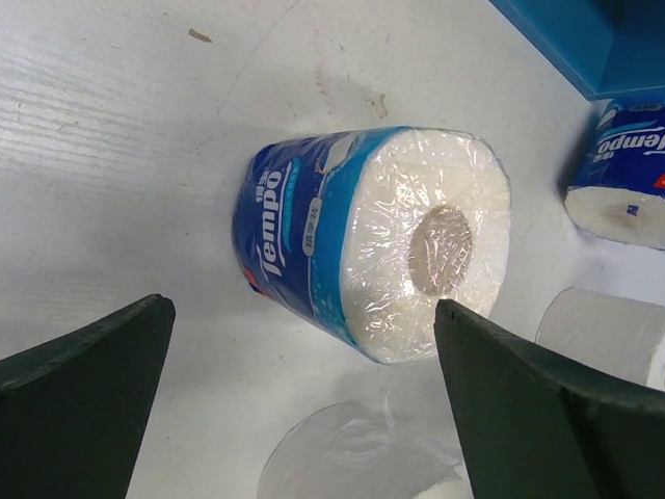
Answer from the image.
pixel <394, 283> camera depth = 18.4 cm
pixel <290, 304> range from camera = 22.2 cm
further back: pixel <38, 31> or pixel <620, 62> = pixel <620, 62>
